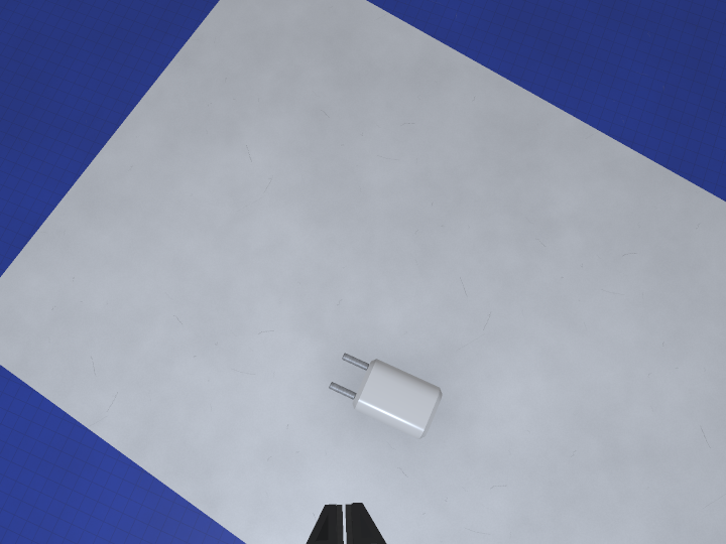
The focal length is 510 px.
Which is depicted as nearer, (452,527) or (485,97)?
(452,527)

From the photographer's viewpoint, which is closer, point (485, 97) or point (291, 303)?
point (291, 303)

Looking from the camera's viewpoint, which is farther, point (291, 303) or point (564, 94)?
point (564, 94)

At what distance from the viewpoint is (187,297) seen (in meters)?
0.334

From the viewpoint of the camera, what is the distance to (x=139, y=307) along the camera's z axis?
0.333 meters

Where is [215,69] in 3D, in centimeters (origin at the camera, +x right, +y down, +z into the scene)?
(-10.6, -14.5, 36.6)

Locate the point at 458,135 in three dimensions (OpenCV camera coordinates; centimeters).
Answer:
(6.6, -9.4, 35.4)

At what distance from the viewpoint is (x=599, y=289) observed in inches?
13.07

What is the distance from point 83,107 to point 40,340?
164 millimetres

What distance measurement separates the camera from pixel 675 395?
0.319 m

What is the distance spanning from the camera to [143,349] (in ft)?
1.076

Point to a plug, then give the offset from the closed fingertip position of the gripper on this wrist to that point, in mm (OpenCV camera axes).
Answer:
(393, 397), offset (22, 15, 176)

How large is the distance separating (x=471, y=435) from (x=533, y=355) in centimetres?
6.4

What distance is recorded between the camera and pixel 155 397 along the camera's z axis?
322 mm

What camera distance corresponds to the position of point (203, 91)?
1.189 feet

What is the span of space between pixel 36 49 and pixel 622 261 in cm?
43.6

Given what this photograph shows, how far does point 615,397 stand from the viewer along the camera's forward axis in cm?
31.9

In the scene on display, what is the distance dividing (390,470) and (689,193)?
0.269 m
